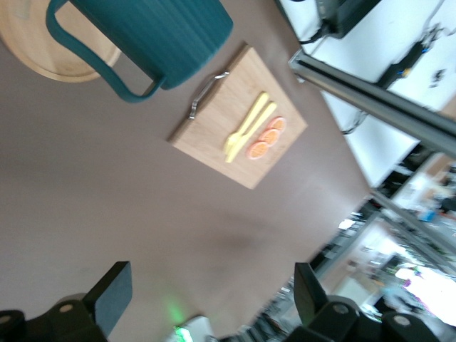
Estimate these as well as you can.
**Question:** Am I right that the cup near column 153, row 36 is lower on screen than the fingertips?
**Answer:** no

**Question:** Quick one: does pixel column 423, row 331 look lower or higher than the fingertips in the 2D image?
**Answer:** lower

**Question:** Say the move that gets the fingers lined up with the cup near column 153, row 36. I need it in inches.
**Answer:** 1.5 in left, then 5.8 in up

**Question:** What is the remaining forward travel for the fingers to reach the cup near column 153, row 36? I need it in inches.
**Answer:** about 0.8 in

